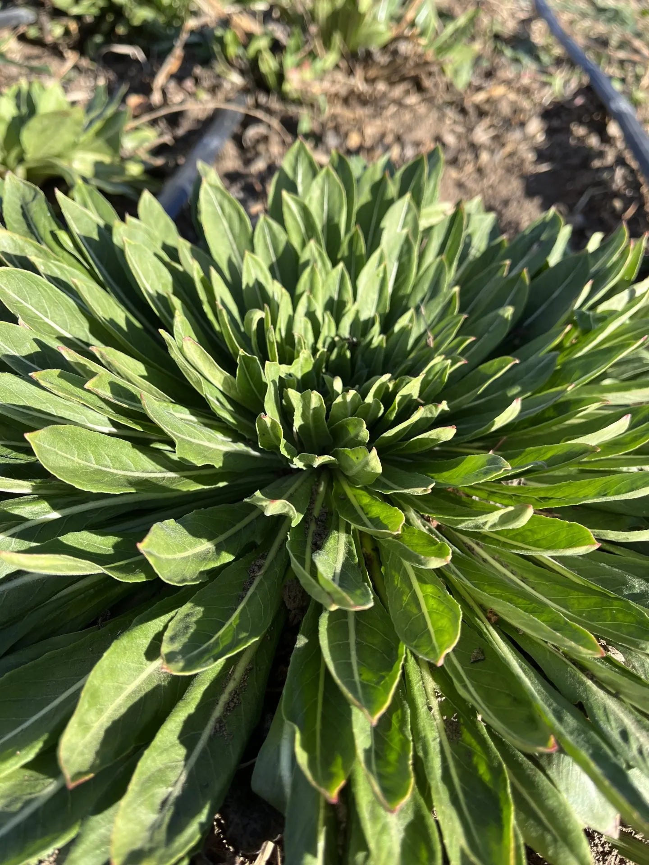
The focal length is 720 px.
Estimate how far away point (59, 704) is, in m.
0.252
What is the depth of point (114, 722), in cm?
23.9
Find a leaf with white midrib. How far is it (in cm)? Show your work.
Pixel: (113, 463)
Edges: (30, 443), (217, 484)
Size in the image = √((217 − 30)² + (484 − 443)²) = 191 px
Actual size ≈ 7.1 cm
Distance = focal length × actual size / size in the image = 720 × 7.1 / 191 = 26.8 cm
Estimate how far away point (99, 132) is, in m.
0.461
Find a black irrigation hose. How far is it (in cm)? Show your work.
Pixel: (198, 155)
Edges: (164, 208), (243, 96)
Size in the image = √((243 − 164)² + (208 − 96)²) = 137 px
Actual size ≈ 9.5 cm
Distance = focal length × actual size / size in the image = 720 × 9.5 / 137 = 49.9 cm
